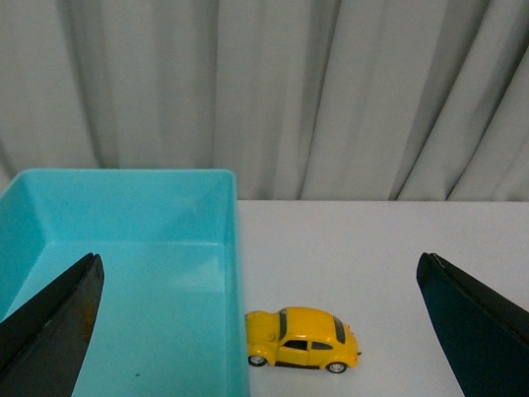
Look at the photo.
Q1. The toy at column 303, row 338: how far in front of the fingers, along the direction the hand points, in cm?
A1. 14.3 cm

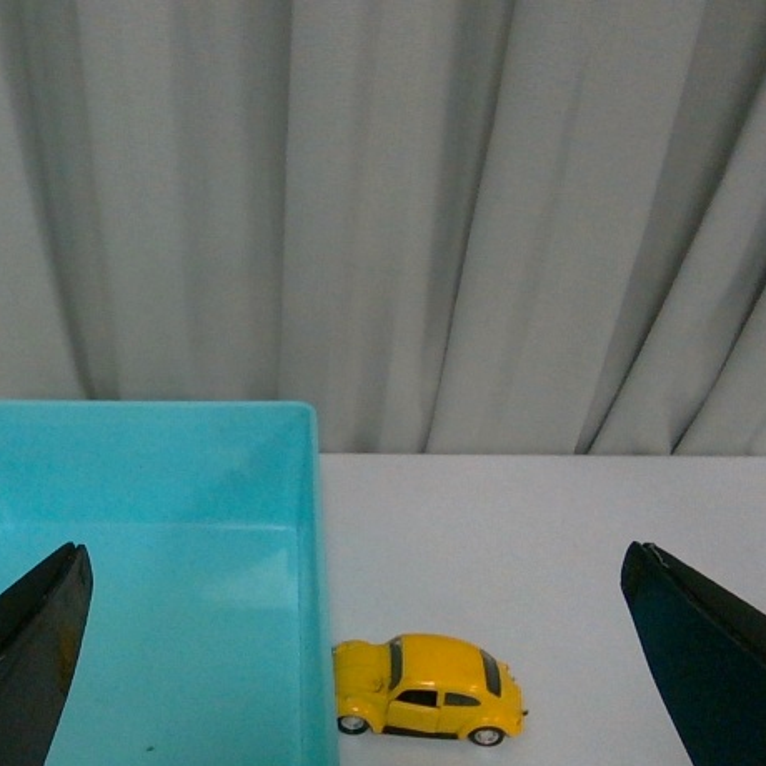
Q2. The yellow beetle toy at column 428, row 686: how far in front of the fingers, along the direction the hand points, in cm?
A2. 14.3 cm

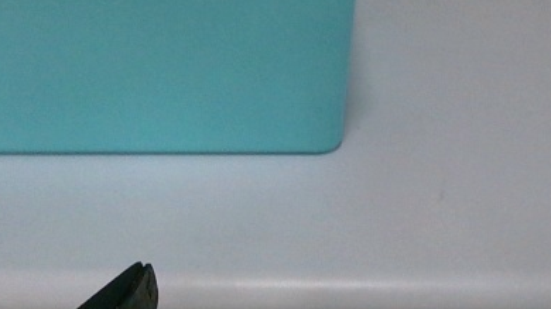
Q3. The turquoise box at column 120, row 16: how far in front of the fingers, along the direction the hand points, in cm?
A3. 18.5 cm

